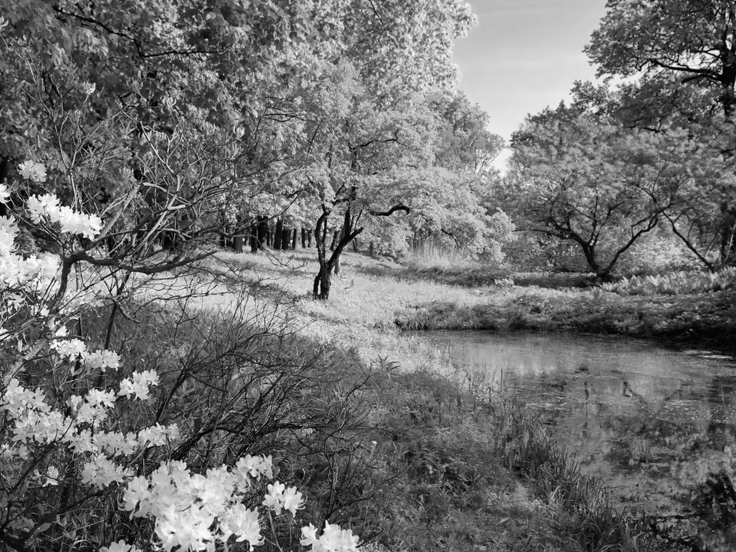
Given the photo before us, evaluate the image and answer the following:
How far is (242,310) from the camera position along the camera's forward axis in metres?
6.85

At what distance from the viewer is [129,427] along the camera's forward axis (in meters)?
3.51

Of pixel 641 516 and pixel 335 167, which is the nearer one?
pixel 641 516

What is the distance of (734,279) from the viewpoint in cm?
1933

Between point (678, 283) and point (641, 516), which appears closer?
point (641, 516)

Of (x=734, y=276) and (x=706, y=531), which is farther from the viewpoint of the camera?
(x=734, y=276)

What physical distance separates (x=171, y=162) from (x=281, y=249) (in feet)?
96.3

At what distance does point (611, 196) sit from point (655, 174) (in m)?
1.81

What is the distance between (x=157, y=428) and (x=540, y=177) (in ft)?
86.9

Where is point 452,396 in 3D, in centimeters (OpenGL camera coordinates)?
(102, -149, -822)

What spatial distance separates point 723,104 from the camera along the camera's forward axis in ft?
81.5

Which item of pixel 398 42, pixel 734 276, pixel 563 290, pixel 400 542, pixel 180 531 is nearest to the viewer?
pixel 180 531

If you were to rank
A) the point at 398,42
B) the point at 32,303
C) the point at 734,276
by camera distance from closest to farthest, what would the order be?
the point at 32,303 → the point at 398,42 → the point at 734,276

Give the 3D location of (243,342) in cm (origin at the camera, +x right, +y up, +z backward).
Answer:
(-68, -36, -351)

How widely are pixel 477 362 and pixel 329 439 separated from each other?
826 cm

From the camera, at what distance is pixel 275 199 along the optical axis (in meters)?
10.1

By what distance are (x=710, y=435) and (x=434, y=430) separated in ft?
12.8

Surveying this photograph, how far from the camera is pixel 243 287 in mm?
4190

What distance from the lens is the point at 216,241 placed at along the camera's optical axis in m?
3.64

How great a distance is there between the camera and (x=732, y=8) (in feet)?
44.2

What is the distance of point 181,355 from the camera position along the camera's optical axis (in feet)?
17.1

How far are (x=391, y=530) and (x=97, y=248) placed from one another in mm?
2792

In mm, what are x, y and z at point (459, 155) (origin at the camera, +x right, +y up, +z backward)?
(7299, 9880, -54884)
